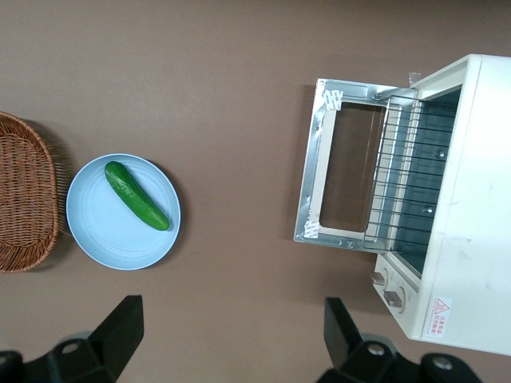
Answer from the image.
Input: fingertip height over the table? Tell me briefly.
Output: To bring its tips level with the table, the hand must descend 44.0 centimetres.
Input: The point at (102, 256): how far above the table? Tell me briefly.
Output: Relative to the table, the height of the point at (102, 256) is 1.7 centimetres.
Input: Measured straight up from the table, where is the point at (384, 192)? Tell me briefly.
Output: Relative to the table, the height of the point at (384, 192) is 4.2 centimetres.
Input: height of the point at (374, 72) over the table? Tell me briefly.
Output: Measured up from the table, the point at (374, 72) is at 0.0 centimetres.
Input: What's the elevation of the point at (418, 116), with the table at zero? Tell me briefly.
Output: The point at (418, 116) is 5.8 centimetres above the table.
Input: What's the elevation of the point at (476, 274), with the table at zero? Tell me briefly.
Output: The point at (476, 274) is 21.2 centimetres above the table.
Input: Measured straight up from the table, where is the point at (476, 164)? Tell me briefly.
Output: Relative to the table, the height of the point at (476, 164) is 21.2 centimetres.
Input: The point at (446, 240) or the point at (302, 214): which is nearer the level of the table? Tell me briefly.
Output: The one that's lower is the point at (302, 214).
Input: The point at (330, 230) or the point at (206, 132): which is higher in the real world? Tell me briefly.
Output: Of the point at (330, 230) and the point at (206, 132), the point at (330, 230) is higher.
